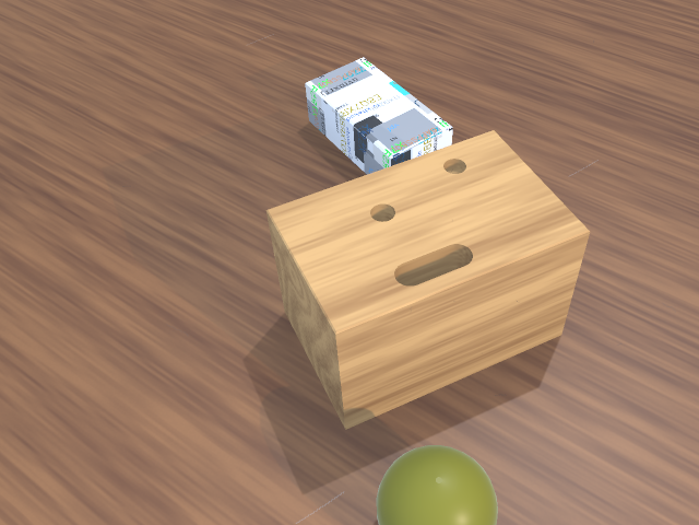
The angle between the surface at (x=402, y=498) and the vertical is 53 degrees.
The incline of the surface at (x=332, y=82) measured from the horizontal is 0 degrees.
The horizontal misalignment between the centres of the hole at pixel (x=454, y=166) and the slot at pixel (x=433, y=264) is 2 inches.
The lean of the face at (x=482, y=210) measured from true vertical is 90 degrees.
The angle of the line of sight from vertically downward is 41 degrees.
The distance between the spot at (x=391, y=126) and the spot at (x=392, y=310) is 5 inches.
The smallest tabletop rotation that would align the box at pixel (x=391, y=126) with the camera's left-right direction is 56 degrees.
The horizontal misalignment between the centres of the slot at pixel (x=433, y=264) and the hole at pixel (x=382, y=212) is 1 inch.
